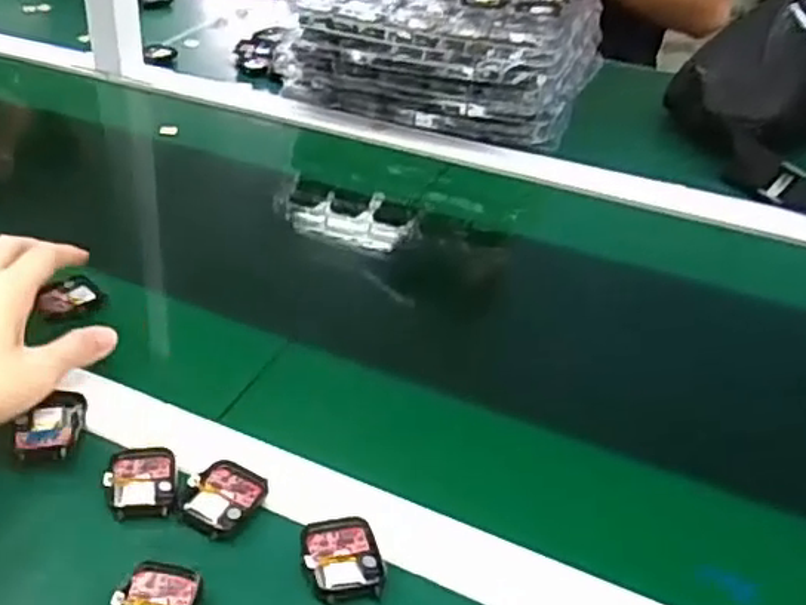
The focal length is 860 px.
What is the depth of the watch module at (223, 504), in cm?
46.1
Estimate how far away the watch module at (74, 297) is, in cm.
61.3
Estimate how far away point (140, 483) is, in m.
0.466
